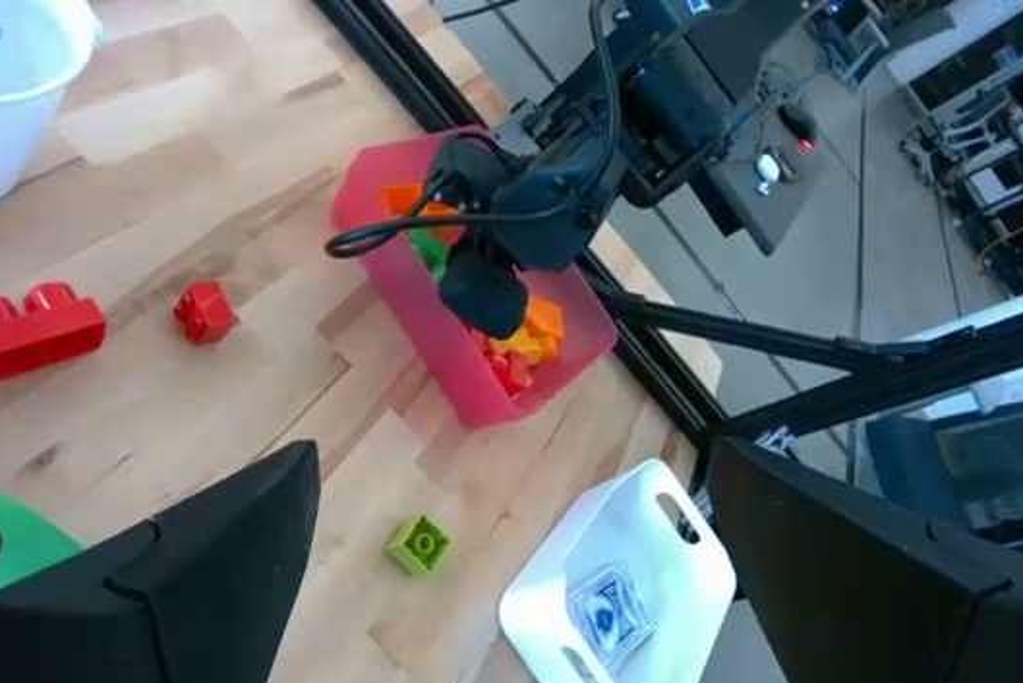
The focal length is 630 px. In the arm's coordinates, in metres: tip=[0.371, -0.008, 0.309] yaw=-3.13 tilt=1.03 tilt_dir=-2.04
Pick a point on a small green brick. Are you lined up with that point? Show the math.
Small green brick: pixel (416, 548)
Going straight down, the gripper lands at: (123, 628)
Offset right in the picture ≈ 0.170 m
Offset up in the picture ≈ 0.060 m
Picture right, in the arm's axes = (cos(yaw), sin(yaw)) = (cos(-3.13), sin(-3.13)) = (-1.000, -0.012)
Picture up, in the arm's axes = (-sin(yaw), cos(yaw)) = (0.012, -1.000)
Move = offset right · picture right + offset up · picture up = 0.170 · (-1.000, -0.012) + 0.060 · (0.012, -1.000) = (-0.169, -0.062) m
New position = tip + move = (0.371, -0.008) + (-0.169, -0.062) = (0.202, -0.070) m
Length of the move = √((-0.169)² + (-0.062)²) = 0.180 m
Lined up (within 0.02 m)? 0.180 ≥ 0.02, so no
